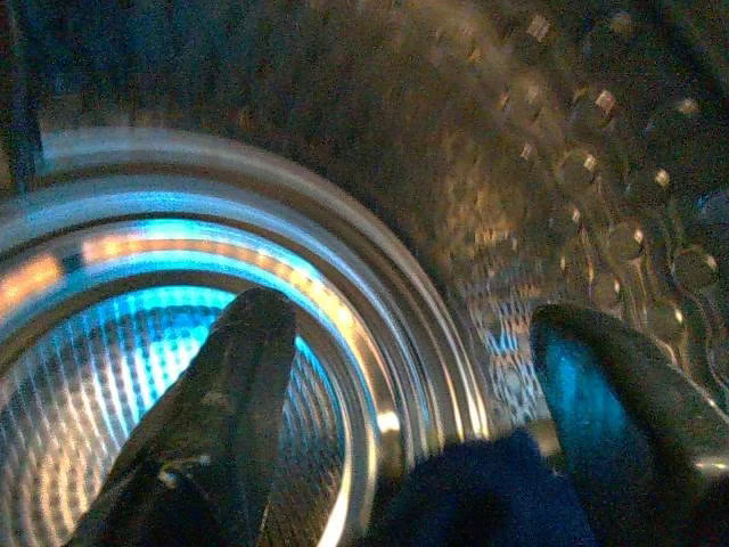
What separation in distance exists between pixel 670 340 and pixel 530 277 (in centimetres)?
13.3

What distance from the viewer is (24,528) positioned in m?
0.372

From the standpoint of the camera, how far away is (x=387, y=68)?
360 mm

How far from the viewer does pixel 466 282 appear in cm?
47.3

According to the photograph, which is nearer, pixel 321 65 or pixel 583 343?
pixel 583 343

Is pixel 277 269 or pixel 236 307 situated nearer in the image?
pixel 236 307

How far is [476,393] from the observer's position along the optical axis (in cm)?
46.7

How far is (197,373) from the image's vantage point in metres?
0.066

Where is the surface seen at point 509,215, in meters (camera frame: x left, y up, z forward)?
(-0.129, 0.051, 0.423)

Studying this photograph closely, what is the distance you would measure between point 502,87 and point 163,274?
34.5cm

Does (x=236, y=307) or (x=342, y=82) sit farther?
(x=342, y=82)

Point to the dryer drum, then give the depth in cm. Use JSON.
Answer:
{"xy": [548, 158], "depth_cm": 35.9}

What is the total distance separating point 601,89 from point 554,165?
0.073 metres

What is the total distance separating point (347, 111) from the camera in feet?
1.329

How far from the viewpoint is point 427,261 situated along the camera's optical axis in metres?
0.481

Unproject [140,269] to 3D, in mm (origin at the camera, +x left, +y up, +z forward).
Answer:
(217, 3, 441)

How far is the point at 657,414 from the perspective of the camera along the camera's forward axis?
0.202 ft

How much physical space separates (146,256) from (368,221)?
8.56 inches
